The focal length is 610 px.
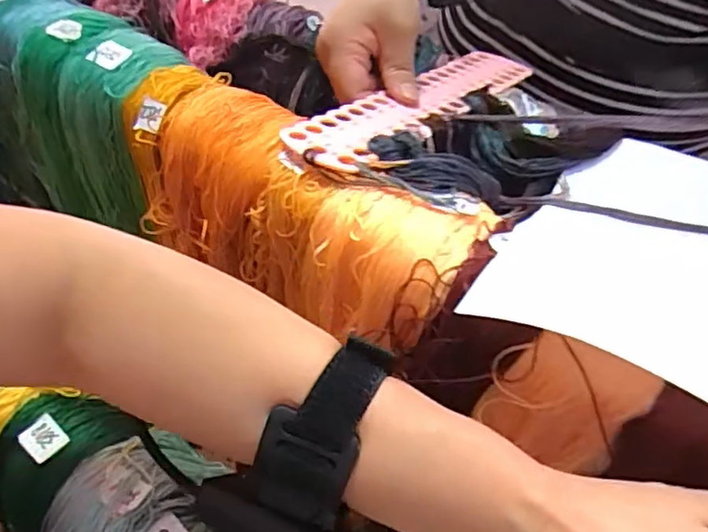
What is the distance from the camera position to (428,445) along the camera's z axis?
0.22 meters

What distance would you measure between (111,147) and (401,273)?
0.811 ft

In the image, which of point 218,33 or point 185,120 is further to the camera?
point 218,33

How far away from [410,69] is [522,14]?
0.677 feet

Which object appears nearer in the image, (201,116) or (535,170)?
(201,116)

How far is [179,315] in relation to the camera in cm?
22.5

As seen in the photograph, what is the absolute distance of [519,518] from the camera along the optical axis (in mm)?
209

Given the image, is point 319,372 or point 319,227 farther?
point 319,227

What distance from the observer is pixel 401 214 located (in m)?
0.33

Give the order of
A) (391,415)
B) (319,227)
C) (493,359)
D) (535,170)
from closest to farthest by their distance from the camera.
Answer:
(391,415) < (493,359) < (319,227) < (535,170)

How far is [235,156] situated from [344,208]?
0.08 metres

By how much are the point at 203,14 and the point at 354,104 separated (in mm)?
262

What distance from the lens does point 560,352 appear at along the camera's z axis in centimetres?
27.5

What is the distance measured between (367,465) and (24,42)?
1.377 ft

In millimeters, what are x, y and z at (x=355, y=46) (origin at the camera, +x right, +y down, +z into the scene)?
(1, -153, 426)

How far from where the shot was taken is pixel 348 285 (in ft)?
1.14

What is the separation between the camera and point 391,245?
32.0 centimetres

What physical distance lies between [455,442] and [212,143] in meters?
0.24

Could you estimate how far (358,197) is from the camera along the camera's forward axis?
0.34 meters

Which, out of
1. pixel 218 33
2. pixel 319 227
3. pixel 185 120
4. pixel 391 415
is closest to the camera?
pixel 391 415

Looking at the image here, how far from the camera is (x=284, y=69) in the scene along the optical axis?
0.56 metres

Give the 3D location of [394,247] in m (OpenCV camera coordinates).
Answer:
(0.021, -0.010, 0.320)

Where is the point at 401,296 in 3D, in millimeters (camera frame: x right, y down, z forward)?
(25, 16, 317)
